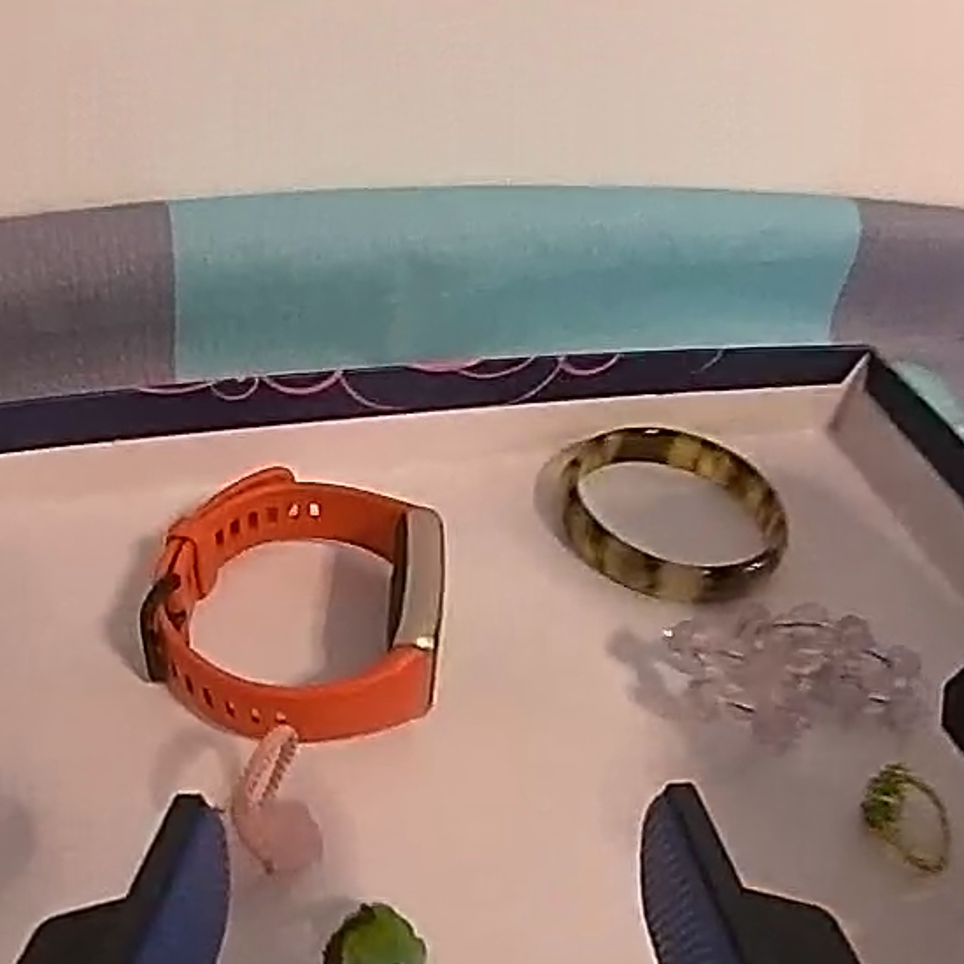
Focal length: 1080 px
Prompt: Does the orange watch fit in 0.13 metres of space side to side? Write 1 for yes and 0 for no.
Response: 1

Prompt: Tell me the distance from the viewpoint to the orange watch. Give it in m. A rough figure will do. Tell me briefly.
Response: 0.25 metres or so.

